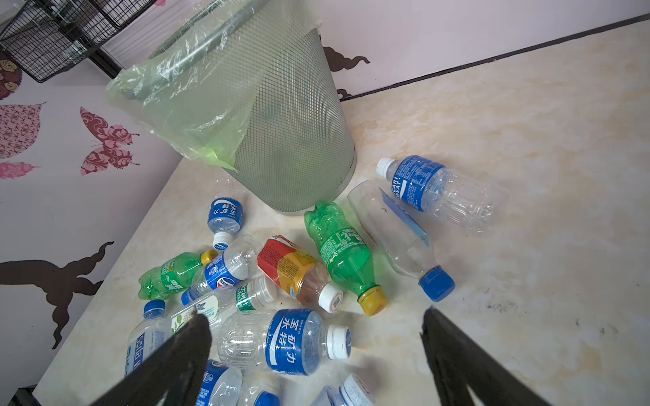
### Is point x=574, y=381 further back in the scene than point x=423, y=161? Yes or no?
No

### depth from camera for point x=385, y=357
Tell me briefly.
Point x=385, y=357 lies at roughly 25.7 centimeters from the camera.

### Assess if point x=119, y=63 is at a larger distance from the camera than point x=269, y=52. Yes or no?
Yes

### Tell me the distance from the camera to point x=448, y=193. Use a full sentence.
From the viewpoint of this photo, point x=448, y=193 is 28.9 centimeters away.

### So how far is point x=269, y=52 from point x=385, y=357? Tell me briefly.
distance from point x=269, y=52 to point x=385, y=357 is roughly 33.2 centimeters

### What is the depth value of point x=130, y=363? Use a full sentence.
From the look of it, point x=130, y=363 is 33.7 centimeters from the camera.

